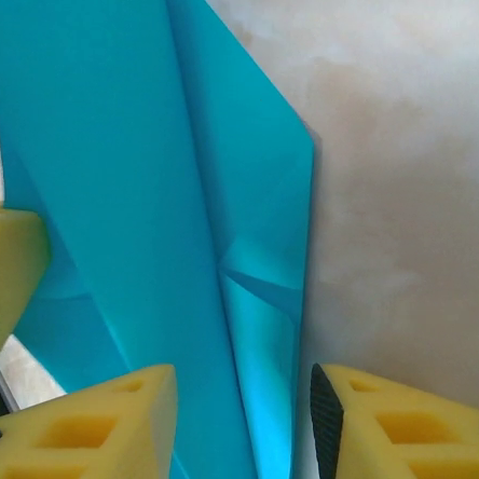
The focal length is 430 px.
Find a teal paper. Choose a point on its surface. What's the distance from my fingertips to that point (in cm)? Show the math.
Where the fingertips would meet: pixel (247, 385), depth ≈ 9.3 cm
Teal paper: pixel (160, 155), depth ≈ 12.2 cm
Ahead = object depth − fingertip depth = 12.2 − 9.3 = 2.9 cm
Right of the fingertips ≈ -2.5 cm
Down from the fingertips ≈ -5.5 cm
Distance = √(ahead² + right² + down²) = √(2.9² + (-2.5)² + (-5.5)²) = 6.7 cm
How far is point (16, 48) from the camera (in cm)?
10.7
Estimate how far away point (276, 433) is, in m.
0.115
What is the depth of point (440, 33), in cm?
8.3
